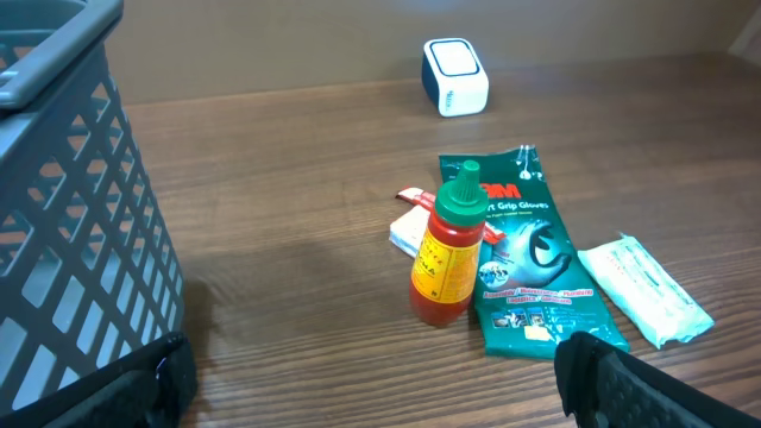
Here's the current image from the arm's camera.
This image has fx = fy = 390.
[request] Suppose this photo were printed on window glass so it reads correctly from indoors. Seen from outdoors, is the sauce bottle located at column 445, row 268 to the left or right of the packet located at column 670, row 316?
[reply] right
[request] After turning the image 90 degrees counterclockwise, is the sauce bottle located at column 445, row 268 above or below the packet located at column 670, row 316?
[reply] below
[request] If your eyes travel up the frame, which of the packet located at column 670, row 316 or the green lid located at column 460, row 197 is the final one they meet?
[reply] the green lid
